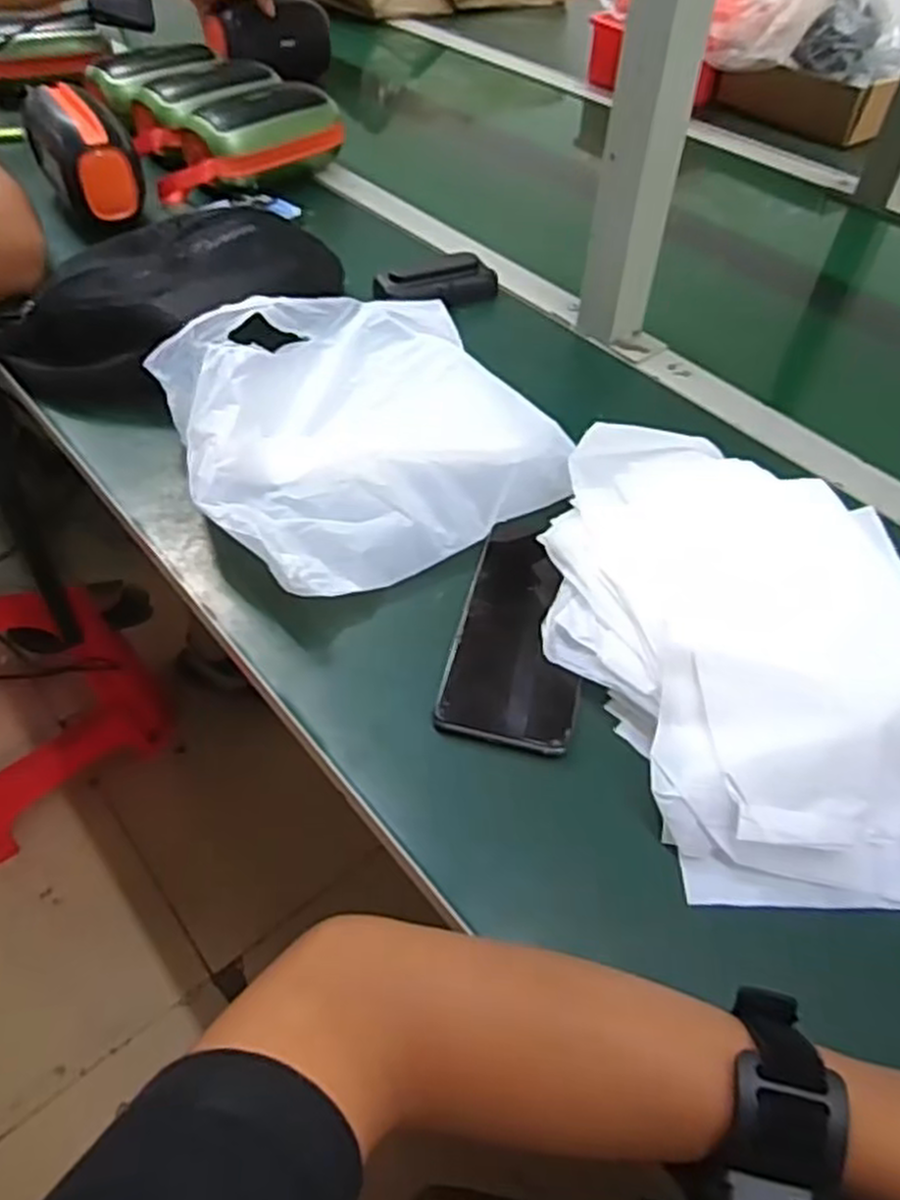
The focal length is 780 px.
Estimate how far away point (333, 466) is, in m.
0.494
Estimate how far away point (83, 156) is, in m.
0.707
